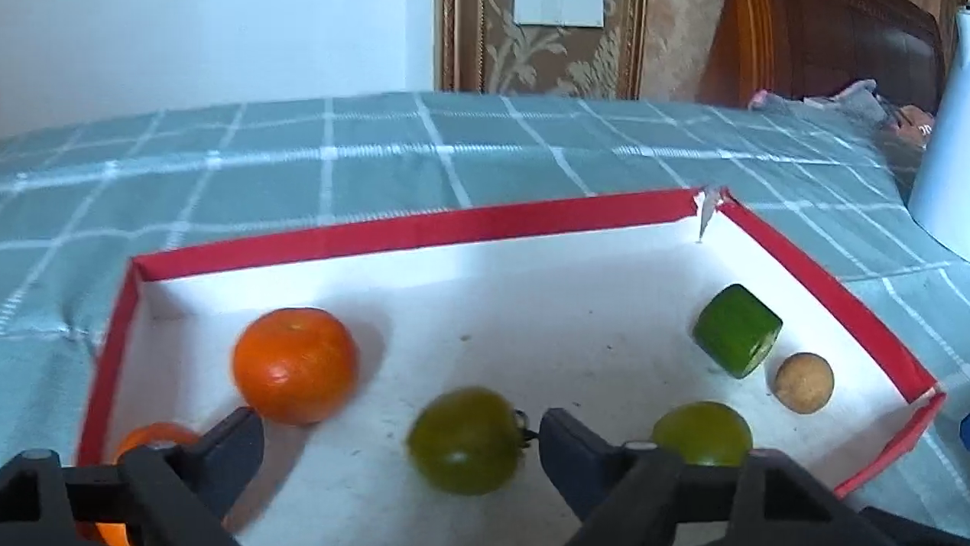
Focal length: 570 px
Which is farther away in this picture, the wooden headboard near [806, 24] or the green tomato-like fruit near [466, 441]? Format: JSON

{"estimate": "wooden headboard"}

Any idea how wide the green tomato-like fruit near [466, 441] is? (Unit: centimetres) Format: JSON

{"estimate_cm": 3.3}

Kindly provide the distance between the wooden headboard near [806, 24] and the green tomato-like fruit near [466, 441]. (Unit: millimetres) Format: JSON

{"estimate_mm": 1365}

